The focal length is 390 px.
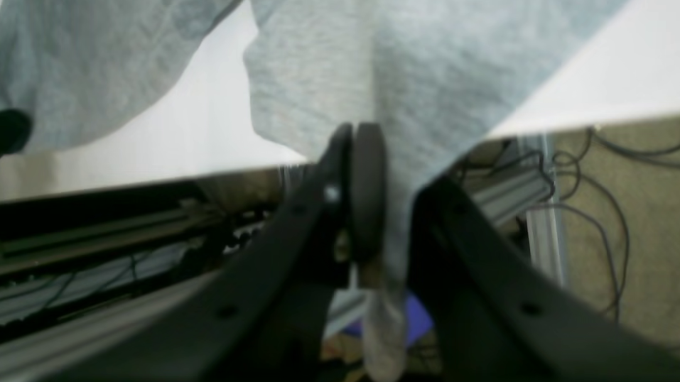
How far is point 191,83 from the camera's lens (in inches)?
10.46

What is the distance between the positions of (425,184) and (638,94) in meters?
0.074

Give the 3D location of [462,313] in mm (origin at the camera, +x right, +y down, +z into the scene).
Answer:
(23, 22, 71)

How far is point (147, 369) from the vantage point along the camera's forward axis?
53 mm

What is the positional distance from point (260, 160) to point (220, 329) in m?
0.175

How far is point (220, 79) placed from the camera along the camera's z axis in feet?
0.797

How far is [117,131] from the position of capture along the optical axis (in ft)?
1.169

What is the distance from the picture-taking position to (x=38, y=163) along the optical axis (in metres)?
0.523

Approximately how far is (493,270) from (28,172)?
66.0cm

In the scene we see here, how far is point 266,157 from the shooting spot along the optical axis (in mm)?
223

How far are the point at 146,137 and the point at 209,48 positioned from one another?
0.382ft

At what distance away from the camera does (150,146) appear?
316 millimetres

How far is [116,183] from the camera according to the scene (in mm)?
374

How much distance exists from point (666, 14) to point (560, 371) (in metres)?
0.108

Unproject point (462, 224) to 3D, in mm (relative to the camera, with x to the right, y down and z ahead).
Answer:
(25, 7, 77)

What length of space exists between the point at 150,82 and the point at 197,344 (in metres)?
0.283

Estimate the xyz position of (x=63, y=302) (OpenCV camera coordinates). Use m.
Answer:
(-0.545, 0.219, 0.845)

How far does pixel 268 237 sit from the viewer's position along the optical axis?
0.078 meters
